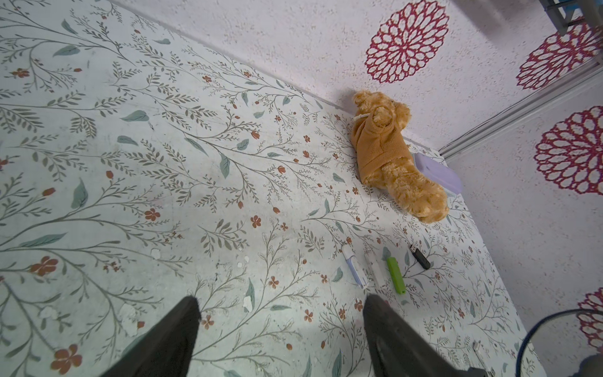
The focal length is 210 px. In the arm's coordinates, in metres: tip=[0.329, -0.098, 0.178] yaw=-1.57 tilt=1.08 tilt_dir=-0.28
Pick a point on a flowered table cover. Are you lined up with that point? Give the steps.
Flowered table cover: pixel (179, 178)
Where the gripper would land if lowered vertically: (212, 317)
Gap right in the picture ≈ -0.070 m
Gap up in the picture ≈ 0.150 m
Picture right, in the arm's axes = (cos(yaw), sin(yaw)) = (cos(-1.57), sin(-1.57)) = (0.001, -1.000)
Picture up, in the arm's axes = (-sin(yaw), cos(yaw)) = (1.000, 0.001)
Move = gap right × picture right + gap up × picture up = -0.070 × (0.001, -1.000) + 0.150 × (1.000, 0.001) = (0.150, 0.070) m
Goal = tip + move = (0.329, -0.098) + (0.150, 0.070) = (0.479, -0.028) m
Length of the move = √(0.150² + 0.070²) = 0.166 m
Lined up (within 0.02 m)? 0.166 ≥ 0.02, so no
